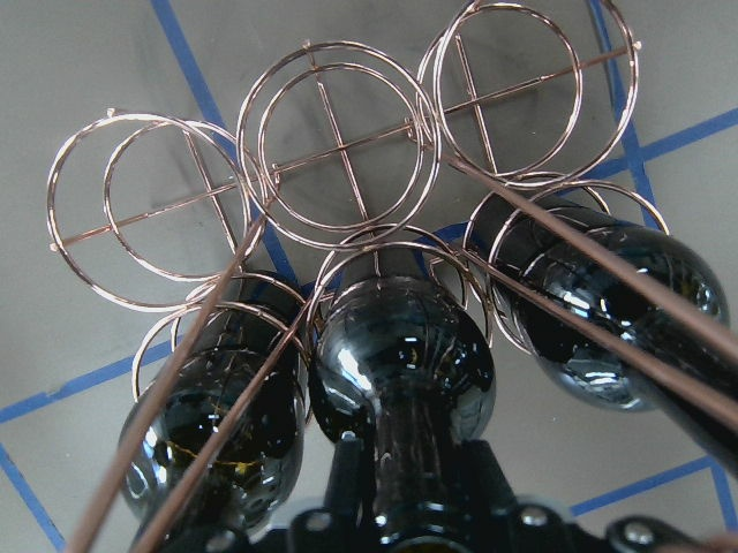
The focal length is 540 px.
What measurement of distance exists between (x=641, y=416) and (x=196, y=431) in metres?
0.33

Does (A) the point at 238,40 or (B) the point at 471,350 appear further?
(A) the point at 238,40

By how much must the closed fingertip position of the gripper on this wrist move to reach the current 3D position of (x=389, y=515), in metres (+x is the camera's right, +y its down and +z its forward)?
(-0.008, -0.007, -0.048)

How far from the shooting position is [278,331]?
253mm

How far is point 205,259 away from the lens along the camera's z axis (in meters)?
0.35

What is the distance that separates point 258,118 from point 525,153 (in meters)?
0.17

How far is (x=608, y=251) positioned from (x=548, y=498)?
0.28 m

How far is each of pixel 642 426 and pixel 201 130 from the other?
37.0 centimetres

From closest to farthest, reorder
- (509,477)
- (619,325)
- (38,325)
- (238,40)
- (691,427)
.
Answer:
(691,427)
(619,325)
(238,40)
(38,325)
(509,477)

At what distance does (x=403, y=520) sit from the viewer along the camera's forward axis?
0.363 ft

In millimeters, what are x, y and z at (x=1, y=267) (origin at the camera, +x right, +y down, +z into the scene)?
(-243, -6, 351)

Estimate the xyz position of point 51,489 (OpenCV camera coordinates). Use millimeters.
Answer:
(-235, 156, 392)

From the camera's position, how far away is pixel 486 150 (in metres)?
0.34

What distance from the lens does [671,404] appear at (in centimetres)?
15.6

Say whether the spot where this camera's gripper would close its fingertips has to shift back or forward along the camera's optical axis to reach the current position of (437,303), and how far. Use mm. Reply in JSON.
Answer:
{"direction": "forward", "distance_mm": 41}

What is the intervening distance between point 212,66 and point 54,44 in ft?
0.31

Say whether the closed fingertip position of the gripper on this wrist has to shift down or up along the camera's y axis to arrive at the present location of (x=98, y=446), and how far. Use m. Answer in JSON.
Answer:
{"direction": "down", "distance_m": 0.065}

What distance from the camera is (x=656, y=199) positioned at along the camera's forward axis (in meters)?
0.35

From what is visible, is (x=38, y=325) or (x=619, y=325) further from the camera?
(x=38, y=325)

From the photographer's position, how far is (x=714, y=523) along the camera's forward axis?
1.367ft

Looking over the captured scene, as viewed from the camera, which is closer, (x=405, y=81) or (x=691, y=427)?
(x=691, y=427)

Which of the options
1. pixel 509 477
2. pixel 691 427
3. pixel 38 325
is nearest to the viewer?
pixel 691 427

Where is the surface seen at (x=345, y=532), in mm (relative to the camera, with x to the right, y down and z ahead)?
(-5, 51, 107)

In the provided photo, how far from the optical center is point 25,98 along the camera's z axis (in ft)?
1.07

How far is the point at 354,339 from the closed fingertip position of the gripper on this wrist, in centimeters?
4.9

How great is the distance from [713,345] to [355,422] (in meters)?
0.11

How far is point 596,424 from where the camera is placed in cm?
39.2
